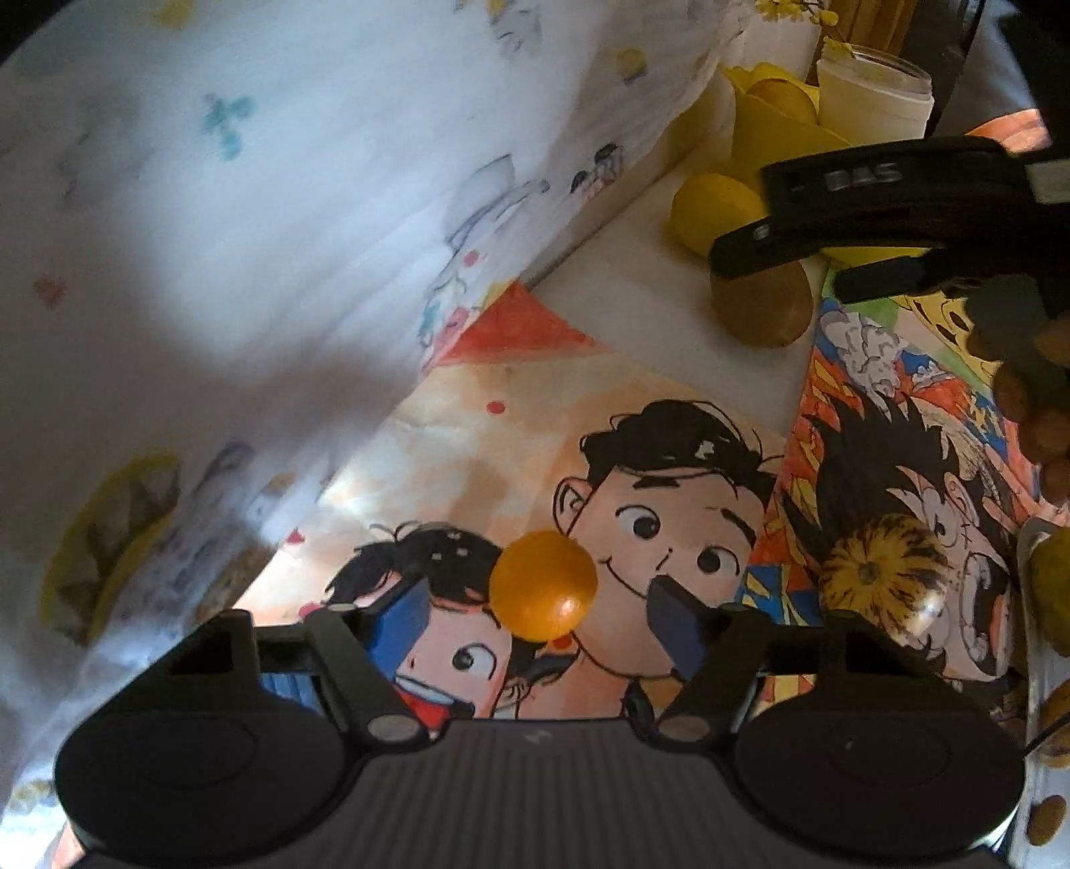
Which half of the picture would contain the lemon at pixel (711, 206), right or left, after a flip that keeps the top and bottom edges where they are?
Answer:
left
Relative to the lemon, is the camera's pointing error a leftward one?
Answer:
yes
